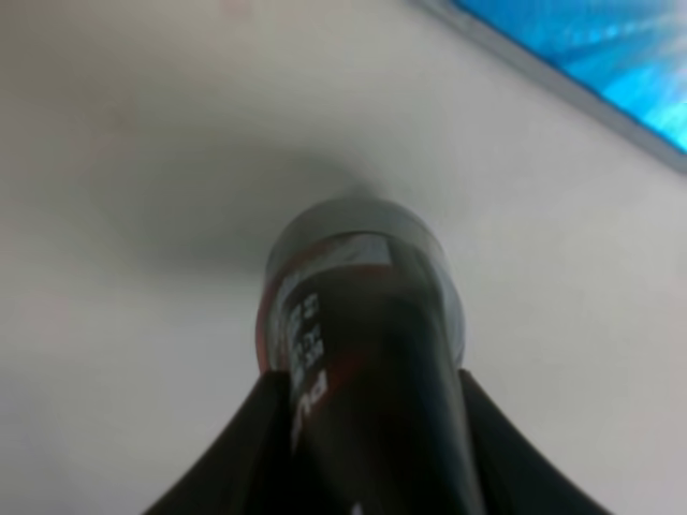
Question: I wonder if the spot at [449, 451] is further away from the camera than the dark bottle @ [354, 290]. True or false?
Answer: false

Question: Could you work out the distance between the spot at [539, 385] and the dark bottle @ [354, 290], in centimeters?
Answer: 12.7 cm

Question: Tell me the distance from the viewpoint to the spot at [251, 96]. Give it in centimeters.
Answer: 19.1 cm

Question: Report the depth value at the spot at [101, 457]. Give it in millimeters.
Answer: 242 mm

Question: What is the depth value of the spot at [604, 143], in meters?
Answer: 0.189 m

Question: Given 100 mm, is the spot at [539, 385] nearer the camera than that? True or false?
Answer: false

